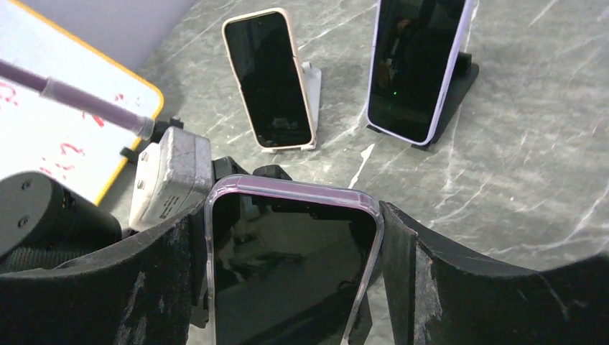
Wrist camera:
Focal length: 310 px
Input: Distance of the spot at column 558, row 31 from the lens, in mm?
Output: Its depth is about 350mm.
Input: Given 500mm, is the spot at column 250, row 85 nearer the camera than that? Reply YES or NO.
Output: YES
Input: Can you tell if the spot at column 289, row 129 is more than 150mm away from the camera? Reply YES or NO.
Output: YES
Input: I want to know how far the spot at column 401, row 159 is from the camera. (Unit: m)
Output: The depth is 0.341m.
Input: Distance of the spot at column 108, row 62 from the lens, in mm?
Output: About 451mm.
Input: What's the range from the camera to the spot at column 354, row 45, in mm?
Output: About 444mm.
